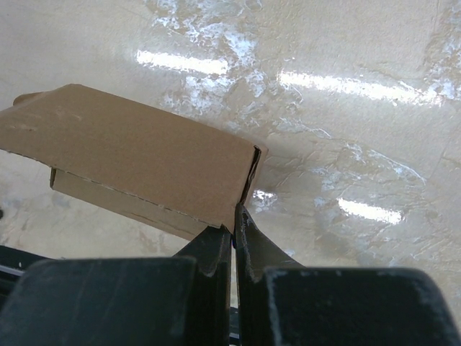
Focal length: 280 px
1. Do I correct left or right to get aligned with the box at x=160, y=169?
Left
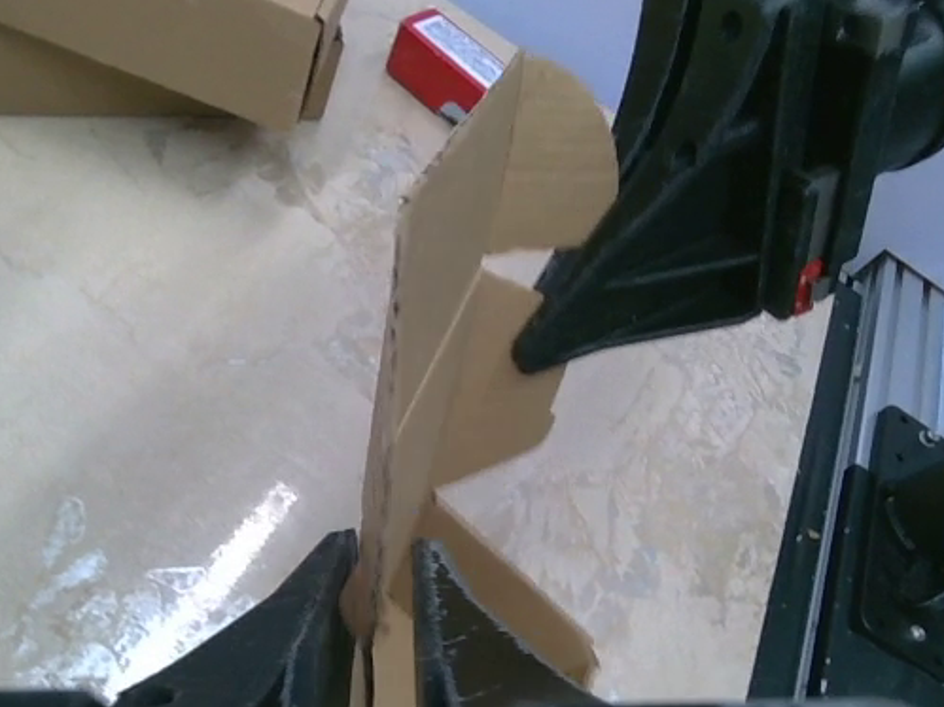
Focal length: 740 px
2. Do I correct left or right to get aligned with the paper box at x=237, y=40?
Left
